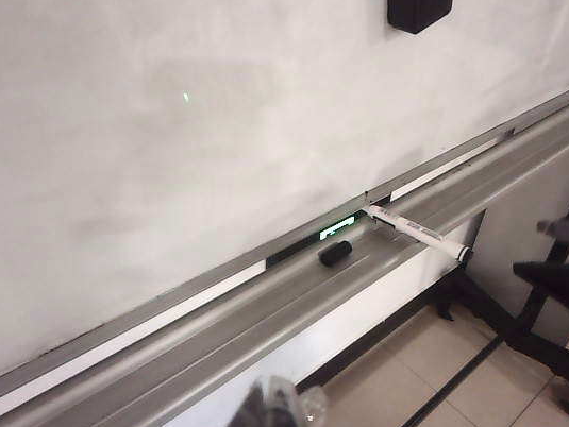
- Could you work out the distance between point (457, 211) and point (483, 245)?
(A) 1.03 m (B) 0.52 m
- (A) 1.03 m
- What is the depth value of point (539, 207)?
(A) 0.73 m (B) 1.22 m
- (B) 1.22 m
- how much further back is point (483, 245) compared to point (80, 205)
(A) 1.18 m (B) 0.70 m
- (A) 1.18 m
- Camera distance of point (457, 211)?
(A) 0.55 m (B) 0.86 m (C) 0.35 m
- (A) 0.55 m
